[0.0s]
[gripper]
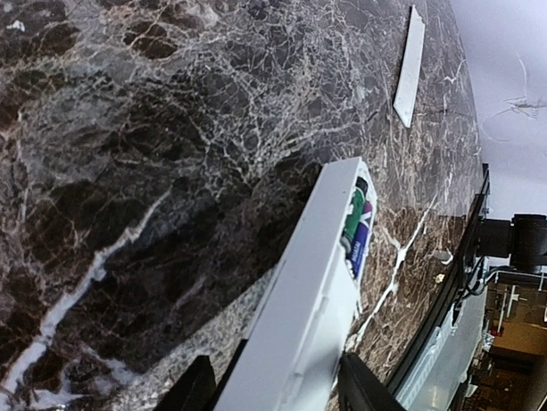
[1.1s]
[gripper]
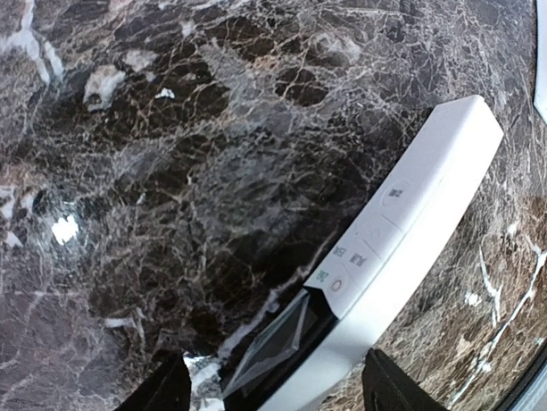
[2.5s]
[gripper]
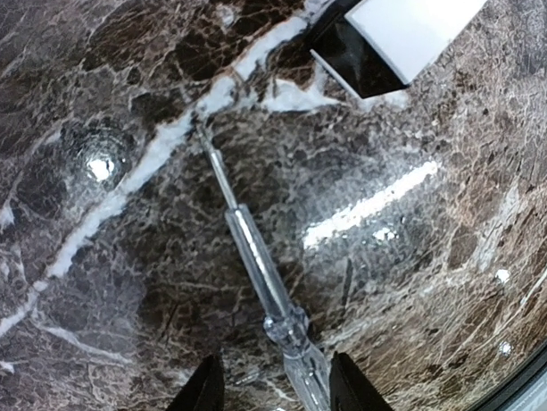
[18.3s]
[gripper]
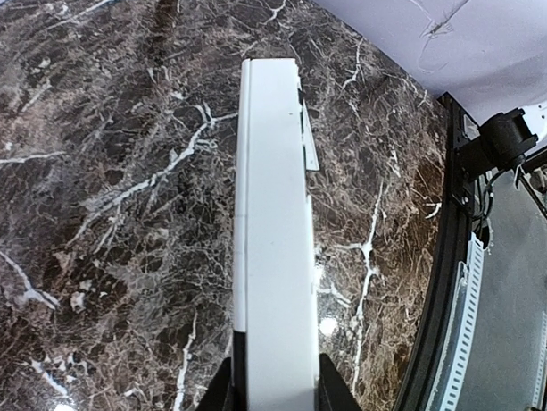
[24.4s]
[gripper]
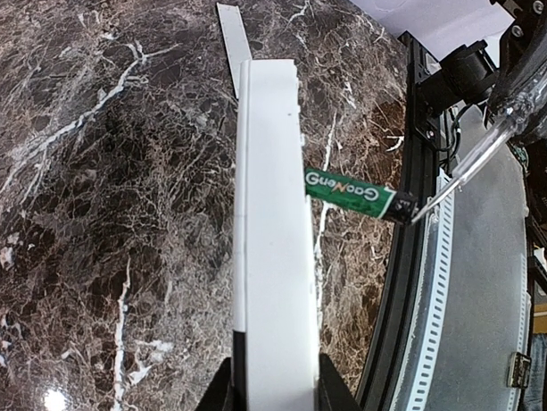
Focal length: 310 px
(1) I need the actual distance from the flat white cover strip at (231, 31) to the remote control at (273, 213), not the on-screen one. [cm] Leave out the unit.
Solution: 31
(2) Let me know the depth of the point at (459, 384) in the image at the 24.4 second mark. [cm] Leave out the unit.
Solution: 33
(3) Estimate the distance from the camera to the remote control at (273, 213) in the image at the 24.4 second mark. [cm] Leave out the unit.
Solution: 9
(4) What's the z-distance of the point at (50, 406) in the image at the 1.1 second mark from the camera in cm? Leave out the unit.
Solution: 9
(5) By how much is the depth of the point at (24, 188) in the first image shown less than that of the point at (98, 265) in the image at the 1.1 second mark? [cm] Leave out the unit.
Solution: 2
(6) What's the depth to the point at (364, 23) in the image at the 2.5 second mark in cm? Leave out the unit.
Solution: 5
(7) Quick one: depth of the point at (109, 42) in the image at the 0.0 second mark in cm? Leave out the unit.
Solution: 8
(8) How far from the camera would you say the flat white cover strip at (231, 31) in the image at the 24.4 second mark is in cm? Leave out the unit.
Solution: 31
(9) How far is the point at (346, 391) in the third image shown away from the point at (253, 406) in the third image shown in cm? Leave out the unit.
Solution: 5
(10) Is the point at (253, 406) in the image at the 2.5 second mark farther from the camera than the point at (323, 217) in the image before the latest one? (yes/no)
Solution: No
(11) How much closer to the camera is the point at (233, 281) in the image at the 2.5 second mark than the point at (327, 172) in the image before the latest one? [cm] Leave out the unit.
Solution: 26
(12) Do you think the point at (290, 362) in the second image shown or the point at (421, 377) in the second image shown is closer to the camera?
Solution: point at (290, 362) in the second image shown
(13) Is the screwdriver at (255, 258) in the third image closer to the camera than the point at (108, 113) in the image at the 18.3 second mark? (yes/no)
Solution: Yes
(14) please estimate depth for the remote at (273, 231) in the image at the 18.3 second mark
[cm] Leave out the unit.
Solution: 9
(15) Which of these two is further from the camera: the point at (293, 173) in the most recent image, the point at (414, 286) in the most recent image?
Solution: point at (414, 286) in the most recent image
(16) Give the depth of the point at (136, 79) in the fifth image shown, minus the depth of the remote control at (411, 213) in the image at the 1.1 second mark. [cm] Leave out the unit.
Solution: 16
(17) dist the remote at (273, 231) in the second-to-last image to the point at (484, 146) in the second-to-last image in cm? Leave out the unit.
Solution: 50
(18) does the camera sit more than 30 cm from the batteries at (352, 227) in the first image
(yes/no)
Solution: No
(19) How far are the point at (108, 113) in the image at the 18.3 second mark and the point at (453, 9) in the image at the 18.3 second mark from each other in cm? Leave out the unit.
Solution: 63
